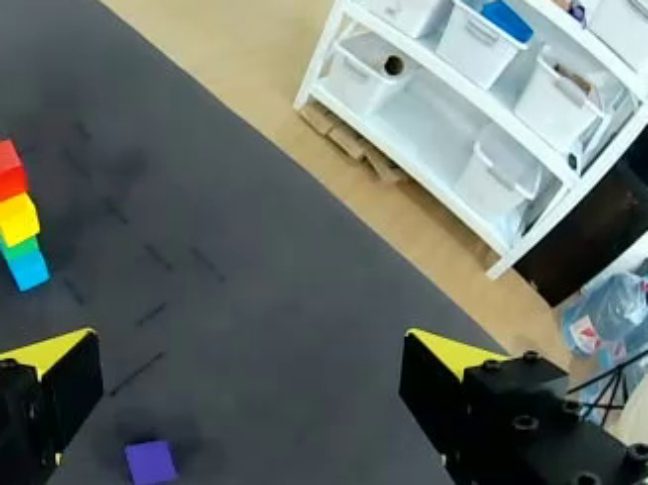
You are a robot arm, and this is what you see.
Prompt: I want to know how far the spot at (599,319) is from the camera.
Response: 1455 millimetres

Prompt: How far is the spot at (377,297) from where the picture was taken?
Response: 437 millimetres

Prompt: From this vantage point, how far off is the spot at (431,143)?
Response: 1715 millimetres

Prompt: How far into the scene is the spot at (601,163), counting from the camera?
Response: 1159 millimetres

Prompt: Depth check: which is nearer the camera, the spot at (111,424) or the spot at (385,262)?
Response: The spot at (111,424)

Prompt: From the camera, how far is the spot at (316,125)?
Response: 1746 millimetres

